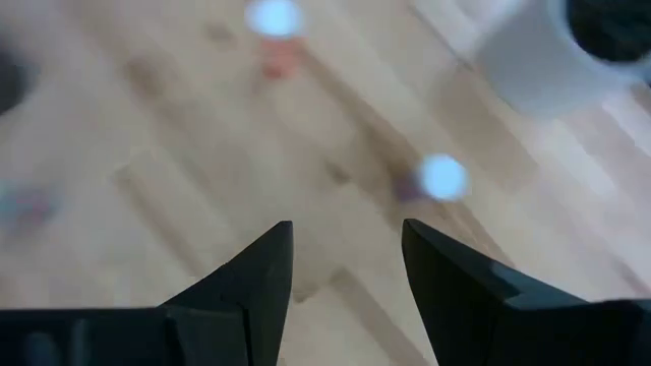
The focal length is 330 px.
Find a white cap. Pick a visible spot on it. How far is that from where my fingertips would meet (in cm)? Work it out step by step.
Where the fingertips would meet: at (356, 237), depth ~ 10.9 cm
White cap: at (441, 172), depth ~ 19.4 cm
Ahead = object depth - fingertip depth = 19.4 - 10.9 = 8.5 cm
Right of the fingertips ~ 5.8 cm
Down from the fingertips ~ -2.3 cm
Straight-line distance = sqrt(ahead**2 + right**2 + down**2) = sqrt(8.5**2 + 5.8**2 + (-2.3)**2) = 10.5 cm
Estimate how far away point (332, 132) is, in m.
0.256
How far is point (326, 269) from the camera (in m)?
0.238
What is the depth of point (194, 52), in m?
0.256
